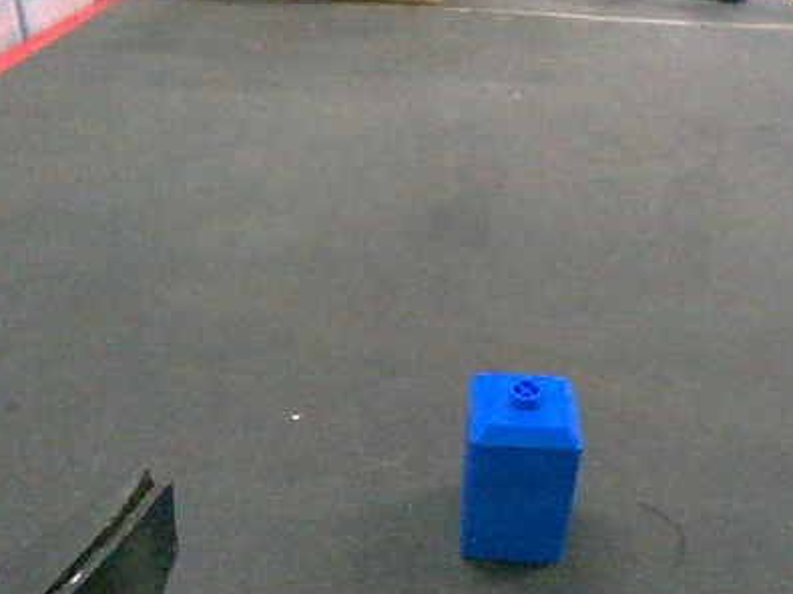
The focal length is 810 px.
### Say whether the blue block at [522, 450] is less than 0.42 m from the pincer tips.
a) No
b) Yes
b

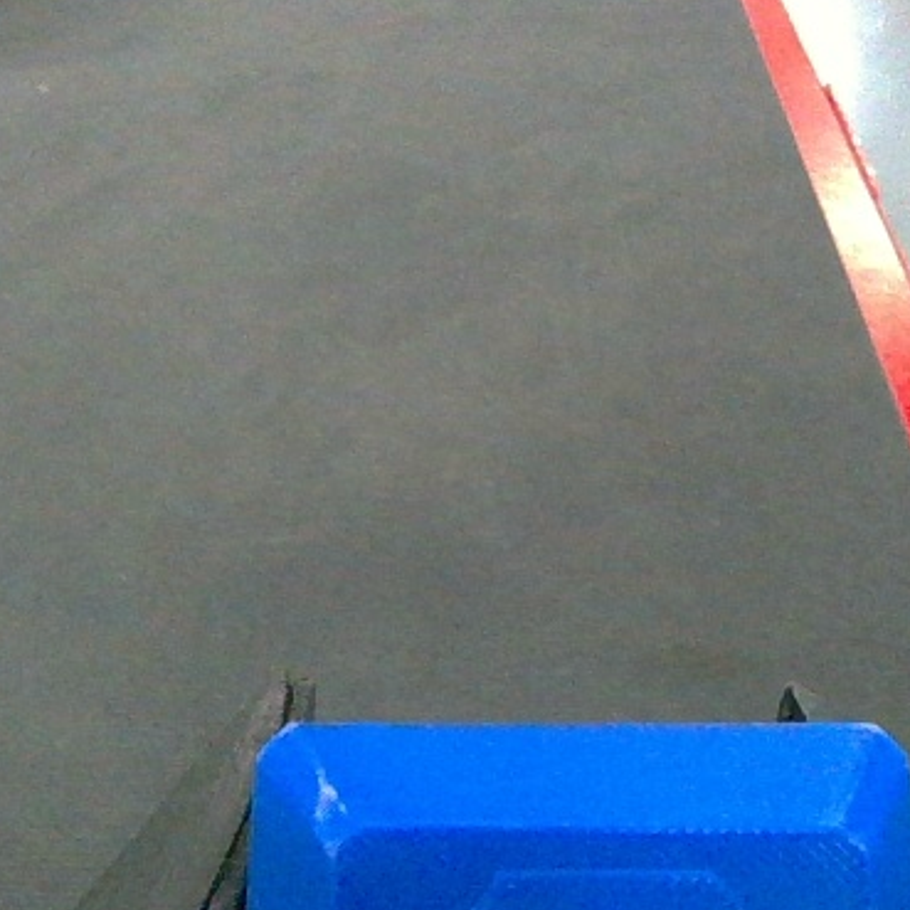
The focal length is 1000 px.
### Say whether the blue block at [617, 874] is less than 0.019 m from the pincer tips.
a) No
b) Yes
a

